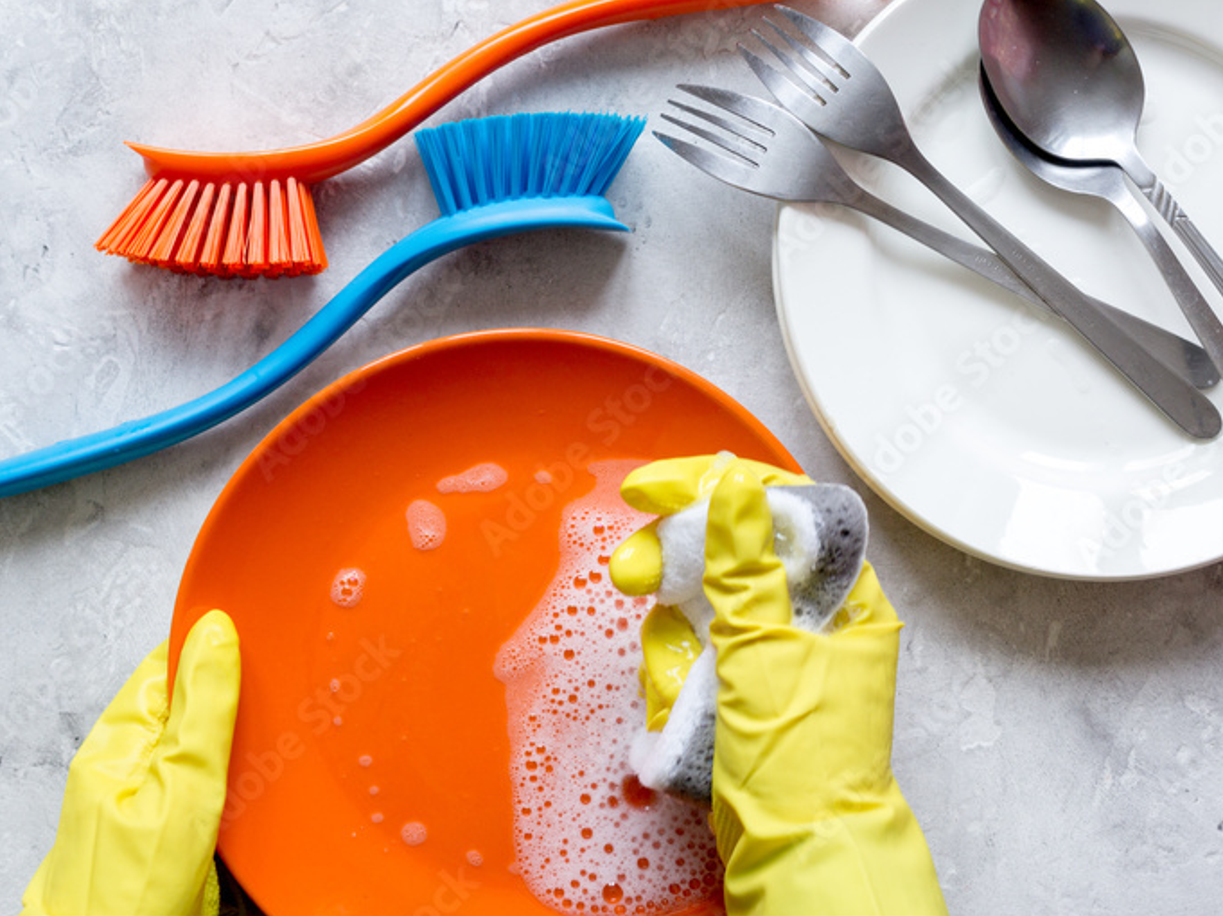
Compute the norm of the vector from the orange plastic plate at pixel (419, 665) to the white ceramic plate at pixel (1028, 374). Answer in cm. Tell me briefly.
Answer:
Roughly 21.7 cm.
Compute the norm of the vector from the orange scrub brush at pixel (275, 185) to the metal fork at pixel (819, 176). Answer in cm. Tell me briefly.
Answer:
Roughly 17.7 cm.
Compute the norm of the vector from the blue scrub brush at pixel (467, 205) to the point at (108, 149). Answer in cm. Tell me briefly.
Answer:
Roughly 12.6 cm.
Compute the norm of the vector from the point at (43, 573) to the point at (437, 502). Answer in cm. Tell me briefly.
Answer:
Roughly 14.1 cm.
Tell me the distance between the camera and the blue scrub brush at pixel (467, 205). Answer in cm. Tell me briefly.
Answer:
Around 44.7 cm.
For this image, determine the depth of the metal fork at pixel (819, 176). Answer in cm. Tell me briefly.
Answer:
About 43.1 cm.
